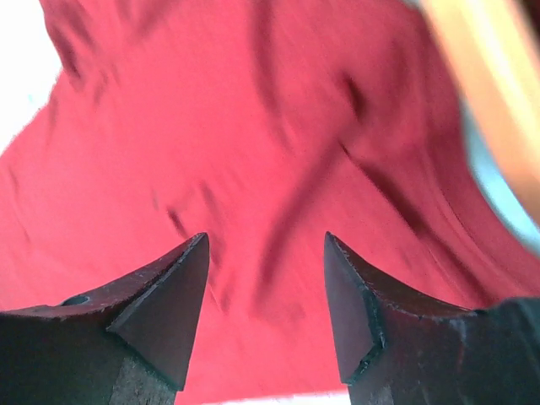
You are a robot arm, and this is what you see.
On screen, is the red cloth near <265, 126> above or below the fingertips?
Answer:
above
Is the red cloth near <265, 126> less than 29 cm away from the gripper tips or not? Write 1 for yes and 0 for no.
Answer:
1
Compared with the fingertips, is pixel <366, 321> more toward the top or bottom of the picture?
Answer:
bottom
